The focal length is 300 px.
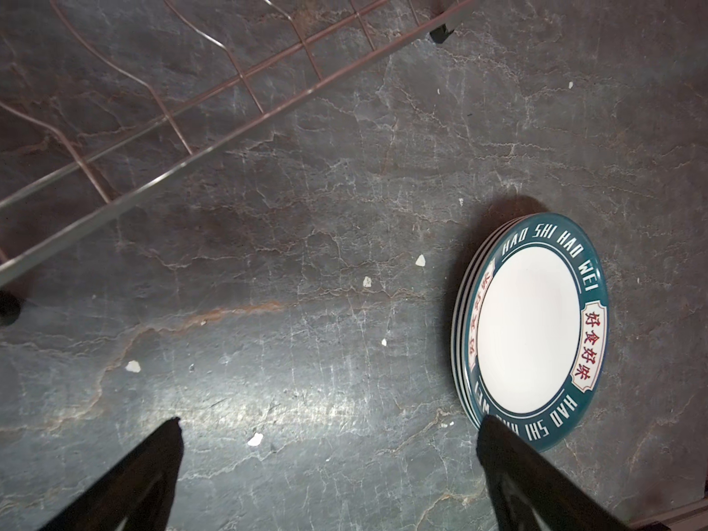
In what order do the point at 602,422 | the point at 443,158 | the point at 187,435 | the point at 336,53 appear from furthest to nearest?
the point at 602,422 > the point at 443,158 > the point at 336,53 > the point at 187,435

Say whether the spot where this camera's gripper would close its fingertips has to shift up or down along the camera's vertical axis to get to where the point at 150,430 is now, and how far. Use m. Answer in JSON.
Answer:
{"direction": "down", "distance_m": 0.031}

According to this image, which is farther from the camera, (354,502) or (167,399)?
(354,502)

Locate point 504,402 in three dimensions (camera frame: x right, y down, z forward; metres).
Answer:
(0.120, 0.103, 0.253)

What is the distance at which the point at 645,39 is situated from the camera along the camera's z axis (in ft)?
1.210

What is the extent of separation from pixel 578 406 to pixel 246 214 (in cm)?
32.1

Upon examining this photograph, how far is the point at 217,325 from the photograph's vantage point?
0.164 m

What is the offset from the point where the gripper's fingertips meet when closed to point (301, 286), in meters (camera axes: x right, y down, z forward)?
(-0.025, -0.038, 0.093)

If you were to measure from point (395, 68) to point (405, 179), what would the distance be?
7.3 cm

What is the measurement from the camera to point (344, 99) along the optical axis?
0.645ft

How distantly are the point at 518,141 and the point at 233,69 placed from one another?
9.52 inches

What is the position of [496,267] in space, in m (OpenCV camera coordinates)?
(0.108, 0.001, 0.239)

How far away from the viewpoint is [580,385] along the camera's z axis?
0.290 metres

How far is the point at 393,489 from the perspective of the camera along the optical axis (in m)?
0.226

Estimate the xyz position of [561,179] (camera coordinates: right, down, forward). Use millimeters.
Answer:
(200, -78, 308)

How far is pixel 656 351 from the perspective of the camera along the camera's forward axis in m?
0.412

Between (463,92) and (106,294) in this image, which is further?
(463,92)

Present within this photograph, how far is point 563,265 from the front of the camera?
28.5 cm

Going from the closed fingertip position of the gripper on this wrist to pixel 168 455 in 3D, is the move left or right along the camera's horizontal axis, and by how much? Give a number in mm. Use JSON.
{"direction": "left", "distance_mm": 45}

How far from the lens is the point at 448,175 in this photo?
0.240 m

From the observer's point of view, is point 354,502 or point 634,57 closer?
point 354,502

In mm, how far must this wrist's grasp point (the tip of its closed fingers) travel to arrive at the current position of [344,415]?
119

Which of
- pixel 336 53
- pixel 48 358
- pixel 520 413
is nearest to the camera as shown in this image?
pixel 48 358

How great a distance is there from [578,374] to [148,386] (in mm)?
346

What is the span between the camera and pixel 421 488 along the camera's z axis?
239 millimetres

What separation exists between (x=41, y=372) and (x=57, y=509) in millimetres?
63

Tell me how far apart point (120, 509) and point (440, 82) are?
27.5cm
